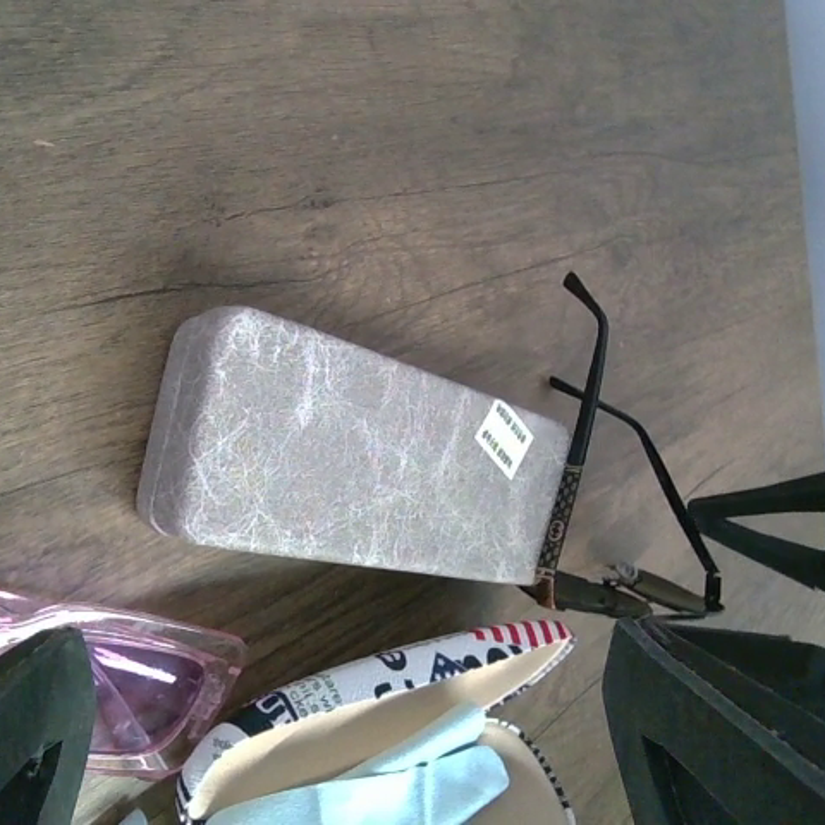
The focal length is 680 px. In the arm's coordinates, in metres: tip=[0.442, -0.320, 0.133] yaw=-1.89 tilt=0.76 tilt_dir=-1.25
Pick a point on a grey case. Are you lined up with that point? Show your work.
Grey case: at (301, 446)
Spot straight below the gripper: (93, 539)
Offset right in the picture ≈ 0.048 m
Offset up in the picture ≈ 0.026 m
Picture right, in the arm's axes = (cos(yaw), sin(yaw)) = (cos(-1.89), sin(-1.89)) = (-0.314, -0.949)
Picture up, in the arm's axes = (-sin(yaw), cos(yaw)) = (0.949, -0.314)
Move = offset right × picture right + offset up × picture up = 0.048 × (-0.314, -0.949) + 0.026 × (0.949, -0.314) = (0.010, -0.054) m
New position = tip + move = (0.442, -0.320) + (0.010, -0.054) = (0.452, -0.374) m
Distance to move = √(0.010² + (-0.054)²) = 0.055 m
Lined up (within 0.02 m)? 0.055 ≥ 0.02, so no
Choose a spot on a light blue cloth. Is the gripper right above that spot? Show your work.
Light blue cloth: at (435, 777)
Spot straight below the gripper: (93, 539)
Offset right in the picture ≈ 0.117 m
Offset up in the picture ≈ -0.101 m
Picture right, in the arm's axes = (cos(yaw), sin(yaw)) = (cos(-1.89), sin(-1.89)) = (-0.314, -0.949)
Picture up, in the arm's axes = (-sin(yaw), cos(yaw)) = (0.949, -0.314)
Move = offset right × picture right + offset up × picture up = 0.117 × (-0.314, -0.949) + (-0.101) × (0.949, -0.314) = (-0.133, -0.079) m
New position = tip + move = (0.442, -0.320) + (-0.133, -0.079) = (0.309, -0.399) m
Distance to move = √((-0.133)² + (-0.079)²) = 0.155 m
Lined up (within 0.02 m)? 0.155 ≥ 0.02, so no
